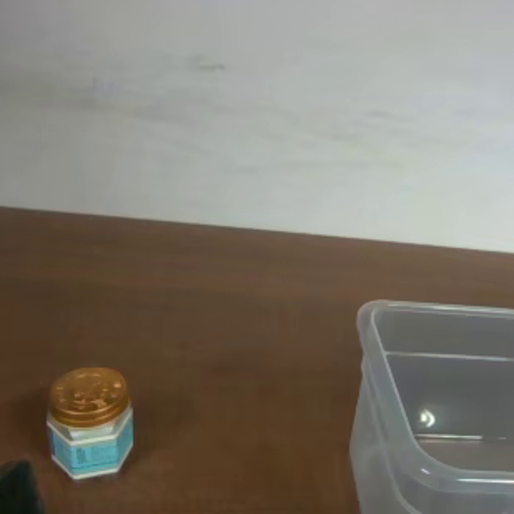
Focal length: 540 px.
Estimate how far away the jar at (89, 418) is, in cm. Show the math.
Actual size ≈ 5.8 cm
Endpoints: (89, 368), (89, 476)
Apparent size = 476 − 368 = 108 px
Distance = focal length × actual size ÷ apparent size = 540 × 5.8 ÷ 108 = 29.0 cm
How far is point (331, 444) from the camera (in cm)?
34.5
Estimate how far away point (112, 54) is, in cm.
52.7
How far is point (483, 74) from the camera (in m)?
0.571
